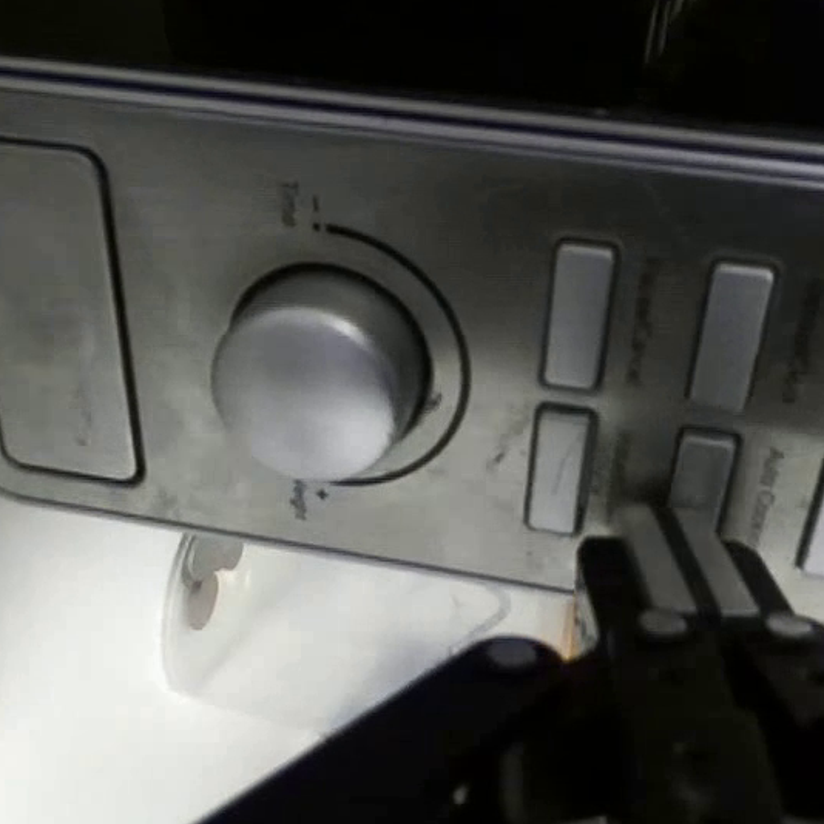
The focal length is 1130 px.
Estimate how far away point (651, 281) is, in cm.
15.3
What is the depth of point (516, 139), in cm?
14.7
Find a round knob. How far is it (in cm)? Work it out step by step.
Pixel: (320, 358)
Endpoints: (246, 446), (394, 299)
Span in pixels = √((394 − 246)² + (446 − 299)²) = 209 px
Actual span ≈ 3.1 cm
Distance from the camera = focal length × actual span / span in pixels = 1130 × 3.1 / 209 = 16.8 cm
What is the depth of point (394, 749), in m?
0.106
